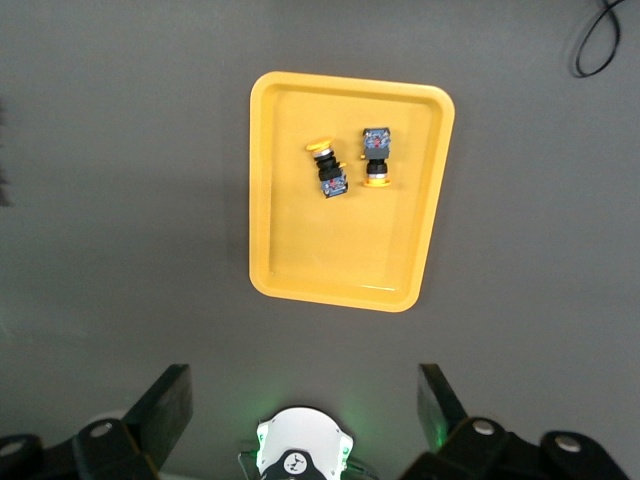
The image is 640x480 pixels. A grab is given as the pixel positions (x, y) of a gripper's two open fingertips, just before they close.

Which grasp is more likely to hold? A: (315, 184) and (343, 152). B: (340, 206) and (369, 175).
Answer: A

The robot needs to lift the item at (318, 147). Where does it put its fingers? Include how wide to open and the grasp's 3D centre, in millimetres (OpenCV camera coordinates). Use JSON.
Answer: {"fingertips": [[312, 171], [350, 159]], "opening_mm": 57, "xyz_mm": [12, -109, 555]}

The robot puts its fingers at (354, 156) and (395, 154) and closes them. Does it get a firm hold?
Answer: Yes

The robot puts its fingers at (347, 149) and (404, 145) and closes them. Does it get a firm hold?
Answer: Yes

